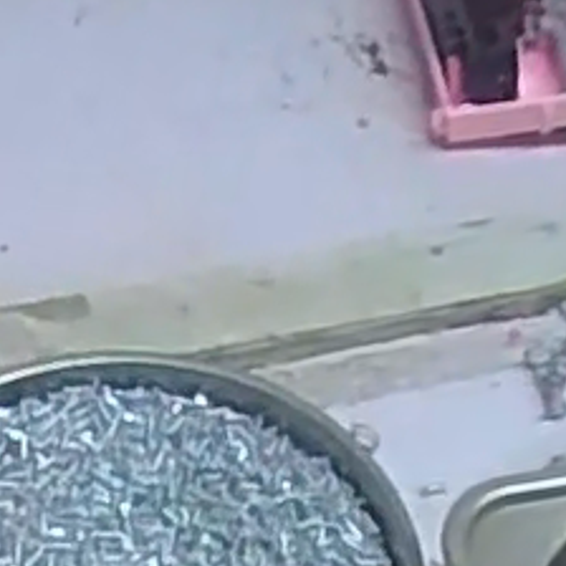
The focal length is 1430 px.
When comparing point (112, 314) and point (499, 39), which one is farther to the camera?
point (499, 39)

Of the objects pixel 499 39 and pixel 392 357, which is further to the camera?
pixel 499 39

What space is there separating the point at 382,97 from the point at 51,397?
183 mm

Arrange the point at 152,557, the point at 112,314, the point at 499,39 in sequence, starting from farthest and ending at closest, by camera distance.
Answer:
1. the point at 499,39
2. the point at 112,314
3. the point at 152,557

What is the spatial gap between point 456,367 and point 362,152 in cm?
9.8

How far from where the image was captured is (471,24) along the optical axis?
0.473 metres

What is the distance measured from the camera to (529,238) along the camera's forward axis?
0.437 metres

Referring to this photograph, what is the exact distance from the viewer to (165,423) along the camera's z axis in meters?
0.364

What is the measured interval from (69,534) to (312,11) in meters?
0.253

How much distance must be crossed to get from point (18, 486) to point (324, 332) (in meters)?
0.105

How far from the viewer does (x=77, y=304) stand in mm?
403

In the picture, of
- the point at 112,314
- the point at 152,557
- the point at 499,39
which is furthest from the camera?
the point at 499,39

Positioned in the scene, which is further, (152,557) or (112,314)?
(112,314)

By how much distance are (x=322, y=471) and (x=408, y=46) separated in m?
0.201

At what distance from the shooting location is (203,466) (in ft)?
1.172

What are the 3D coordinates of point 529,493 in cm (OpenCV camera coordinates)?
(5.6, 4.8, 32.2)

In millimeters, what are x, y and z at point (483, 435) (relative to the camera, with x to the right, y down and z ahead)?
(55, 42, 390)

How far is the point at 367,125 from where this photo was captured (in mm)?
479

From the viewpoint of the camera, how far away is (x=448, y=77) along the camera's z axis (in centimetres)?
47.0

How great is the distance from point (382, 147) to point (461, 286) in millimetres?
70

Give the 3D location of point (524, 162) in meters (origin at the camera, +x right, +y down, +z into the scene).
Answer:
(0.078, -0.038, 0.464)

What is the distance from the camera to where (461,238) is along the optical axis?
0.439 metres

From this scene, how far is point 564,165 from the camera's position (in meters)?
0.463
